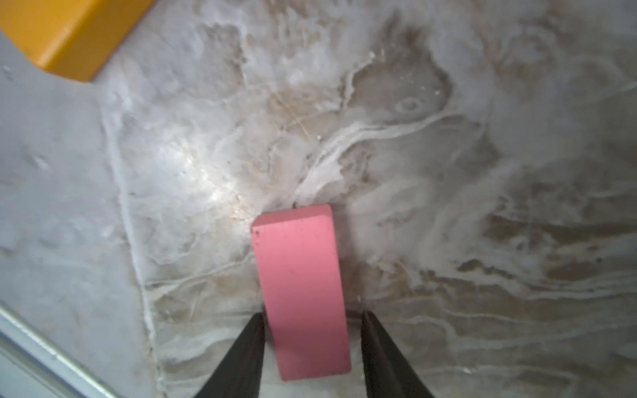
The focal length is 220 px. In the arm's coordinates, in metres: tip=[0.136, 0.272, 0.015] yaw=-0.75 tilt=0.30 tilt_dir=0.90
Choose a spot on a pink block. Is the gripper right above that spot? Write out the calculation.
Pink block: at (303, 293)
Going straight down, the gripper lands at: (315, 325)
Offset right in the picture ≈ -0.004 m
Offset up in the picture ≈ 0.021 m
Picture right, in the arm's axes = (cos(yaw), sin(yaw)) = (cos(-0.75), sin(-0.75)) = (0.732, -0.682)
Picture up, in the arm's axes = (-sin(yaw), cos(yaw)) = (0.682, 0.732)
Move = offset right × picture right + offset up × picture up = -0.004 × (0.732, -0.682) + 0.021 × (0.682, 0.732) = (0.011, 0.018) m
New position = tip + move = (0.136, 0.272) + (0.011, 0.018) = (0.147, 0.290) m
Distance to move = √(0.011² + 0.018²) = 0.021 m
Lined up (within 0.02 m)? 0.021 ≥ 0.02, so no
